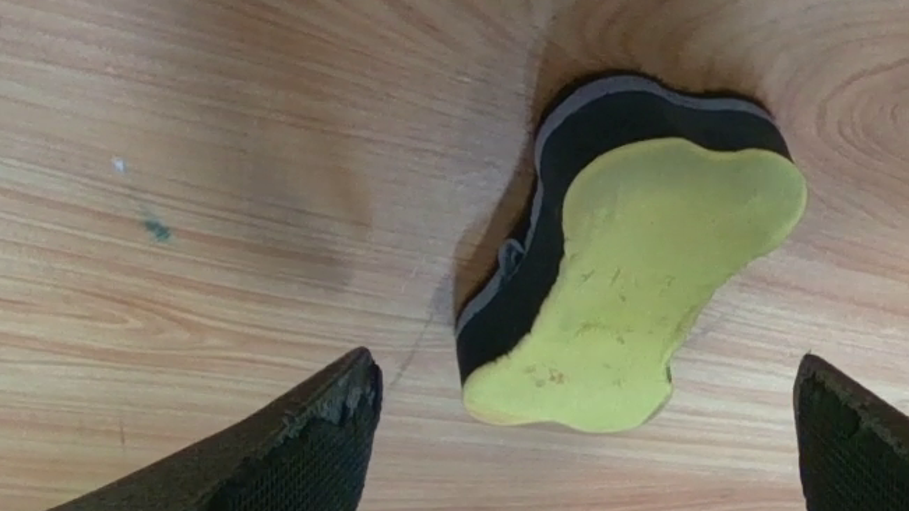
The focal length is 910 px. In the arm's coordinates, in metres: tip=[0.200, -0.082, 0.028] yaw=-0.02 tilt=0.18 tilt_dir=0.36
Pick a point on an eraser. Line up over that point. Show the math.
Eraser: pixel (637, 256)
Spot straight below the gripper: (579, 347)
Offset right in the image ≈ 0.009 m
Offset up in the image ≈ 0.022 m
Image right, in the arm's axes = (cos(yaw), sin(yaw)) = (cos(-0.02), sin(-0.02)) = (1.000, -0.020)
Image up, in the arm's axes = (-sin(yaw), cos(yaw)) = (0.020, 1.000)
Move = offset right · image right + offset up · image up = 0.009 · (1.000, -0.020) + 0.022 · (0.020, 1.000) = (0.009, 0.022) m
New position = tip + move = (0.200, -0.082) + (0.009, 0.022) = (0.209, -0.060) m
Distance to move = √(0.009² + 0.022²) = 0.024 m
Lined up already (within 0.02 m)? 0.024 ≥ 0.02, so no
